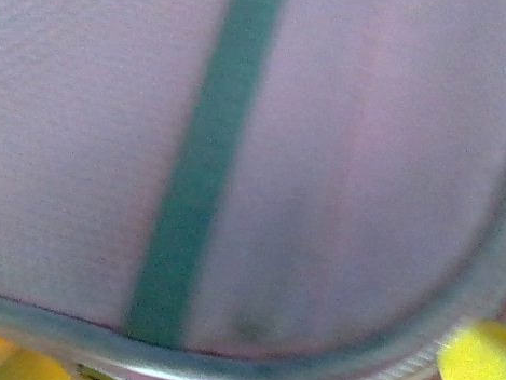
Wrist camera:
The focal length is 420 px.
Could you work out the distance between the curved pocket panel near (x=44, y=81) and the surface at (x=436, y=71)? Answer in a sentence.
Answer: That's roughly 9.2 cm.
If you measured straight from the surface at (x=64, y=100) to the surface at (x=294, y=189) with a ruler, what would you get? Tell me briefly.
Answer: About 5.3 cm.
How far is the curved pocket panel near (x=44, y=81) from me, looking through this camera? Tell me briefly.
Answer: Maybe 8.9 cm.
